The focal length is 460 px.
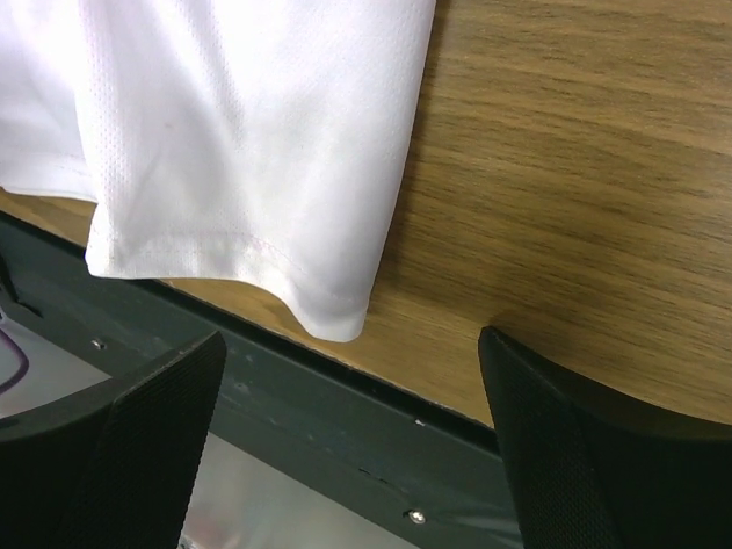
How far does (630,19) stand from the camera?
0.281 ft

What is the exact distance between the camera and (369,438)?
0.731 ft

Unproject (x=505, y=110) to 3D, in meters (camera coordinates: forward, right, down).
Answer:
(0.106, 0.032, -0.038)

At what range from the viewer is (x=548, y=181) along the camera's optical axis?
0.363ft

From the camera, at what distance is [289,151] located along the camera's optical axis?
13.8 centimetres

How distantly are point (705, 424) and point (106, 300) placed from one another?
294 mm

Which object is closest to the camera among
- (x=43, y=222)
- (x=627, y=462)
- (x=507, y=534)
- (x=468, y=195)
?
(x=627, y=462)

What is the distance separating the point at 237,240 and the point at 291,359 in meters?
0.075

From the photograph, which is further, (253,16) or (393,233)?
(393,233)

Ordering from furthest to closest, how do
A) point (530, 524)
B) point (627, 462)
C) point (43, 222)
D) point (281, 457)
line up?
point (281, 457), point (43, 222), point (530, 524), point (627, 462)

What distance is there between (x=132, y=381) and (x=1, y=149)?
0.177 meters

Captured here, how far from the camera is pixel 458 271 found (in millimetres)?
139

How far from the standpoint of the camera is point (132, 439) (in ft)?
0.298

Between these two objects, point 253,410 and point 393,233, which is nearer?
point 393,233

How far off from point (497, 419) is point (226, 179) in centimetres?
11.5

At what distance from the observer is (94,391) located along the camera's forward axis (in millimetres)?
91

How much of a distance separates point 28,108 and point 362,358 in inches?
6.85

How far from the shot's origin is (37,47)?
0.164m

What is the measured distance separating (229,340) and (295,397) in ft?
0.148

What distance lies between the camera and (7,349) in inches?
16.27

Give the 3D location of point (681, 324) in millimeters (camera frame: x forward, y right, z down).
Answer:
(116, 81, 13)

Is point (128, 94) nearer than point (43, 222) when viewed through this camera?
Yes

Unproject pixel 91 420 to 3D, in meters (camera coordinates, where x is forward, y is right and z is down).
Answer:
(0.078, -0.048, 0.025)
